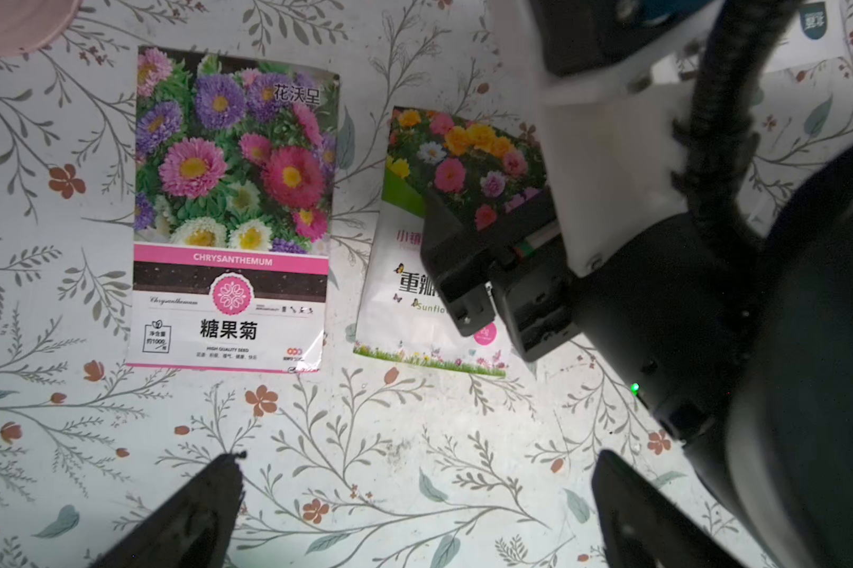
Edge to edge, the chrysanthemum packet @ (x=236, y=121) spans 112 millimeters.
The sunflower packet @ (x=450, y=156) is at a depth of 221 millimeters.
